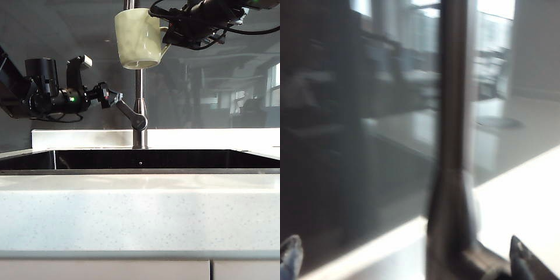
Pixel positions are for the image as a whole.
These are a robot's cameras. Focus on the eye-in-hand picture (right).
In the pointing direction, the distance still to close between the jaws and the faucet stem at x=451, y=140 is 9 cm.
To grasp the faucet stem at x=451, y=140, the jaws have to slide right.
